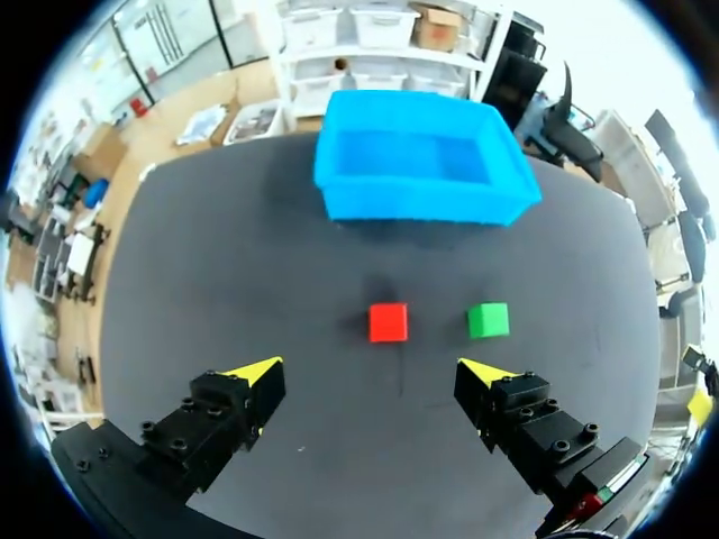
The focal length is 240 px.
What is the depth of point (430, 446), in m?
0.18
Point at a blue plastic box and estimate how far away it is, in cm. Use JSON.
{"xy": [422, 156], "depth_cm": 28.6}
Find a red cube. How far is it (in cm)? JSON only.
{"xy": [388, 317], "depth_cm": 19.5}
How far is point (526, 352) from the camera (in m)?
0.21
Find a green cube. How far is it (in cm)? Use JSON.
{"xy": [488, 319], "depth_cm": 19.7}
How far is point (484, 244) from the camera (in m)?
0.25
